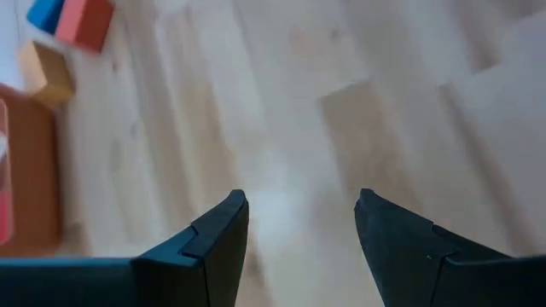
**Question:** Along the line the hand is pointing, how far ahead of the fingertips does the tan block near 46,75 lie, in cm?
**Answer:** Still 20.1cm.

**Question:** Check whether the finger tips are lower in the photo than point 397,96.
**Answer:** Yes.

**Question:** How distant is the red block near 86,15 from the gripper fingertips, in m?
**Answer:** Distance is 0.316m.

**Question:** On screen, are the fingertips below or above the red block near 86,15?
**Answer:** The fingertips appear below the red block near 86,15 in the picture.

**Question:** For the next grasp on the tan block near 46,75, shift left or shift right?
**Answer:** Left, no doubt.

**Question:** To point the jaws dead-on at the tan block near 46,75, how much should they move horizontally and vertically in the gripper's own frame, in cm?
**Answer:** Go 25.2cm left and 3.7cm up.

